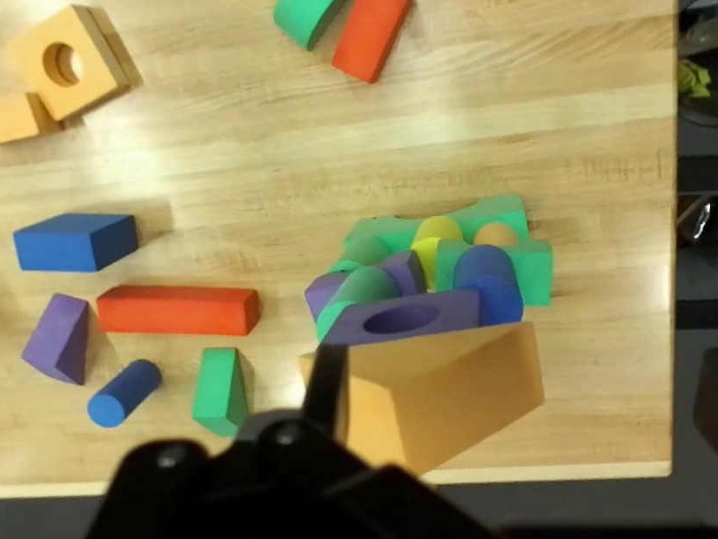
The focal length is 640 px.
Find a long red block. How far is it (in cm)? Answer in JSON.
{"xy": [359, 66], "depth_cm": 52.2}
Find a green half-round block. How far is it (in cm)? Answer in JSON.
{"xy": [312, 11], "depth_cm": 51.2}
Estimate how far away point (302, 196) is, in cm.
60.6
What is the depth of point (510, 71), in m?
0.545
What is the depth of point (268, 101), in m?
0.579
